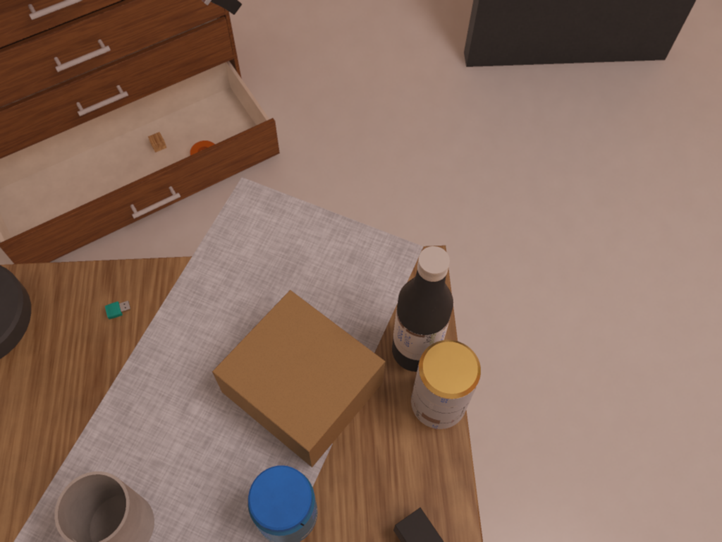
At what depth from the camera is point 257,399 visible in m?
0.813

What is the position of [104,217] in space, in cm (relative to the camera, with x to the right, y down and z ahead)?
(-60.9, -12.8, 176.4)

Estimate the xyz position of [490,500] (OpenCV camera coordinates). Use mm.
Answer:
(270, 478, 1550)

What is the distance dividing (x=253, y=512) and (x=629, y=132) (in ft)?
5.369

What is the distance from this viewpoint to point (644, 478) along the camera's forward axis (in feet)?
5.165

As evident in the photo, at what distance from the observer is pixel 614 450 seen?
5.252 feet

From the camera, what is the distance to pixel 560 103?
2.048 m

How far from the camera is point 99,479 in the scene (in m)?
0.762

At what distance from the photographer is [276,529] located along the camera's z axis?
731 mm

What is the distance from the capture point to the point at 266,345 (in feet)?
2.765

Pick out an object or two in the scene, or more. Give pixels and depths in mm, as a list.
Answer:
- jar [283,504]: 740 mm
- plug [117,309]: 933 mm

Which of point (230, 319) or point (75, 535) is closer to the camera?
point (75, 535)

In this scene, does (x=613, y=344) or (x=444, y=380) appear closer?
(x=444, y=380)

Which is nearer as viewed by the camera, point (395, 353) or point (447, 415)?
point (447, 415)

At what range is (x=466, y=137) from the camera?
1.990 metres

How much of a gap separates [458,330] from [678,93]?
3.200 ft

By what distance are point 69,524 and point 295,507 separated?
0.757ft

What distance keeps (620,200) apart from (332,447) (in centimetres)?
130.7
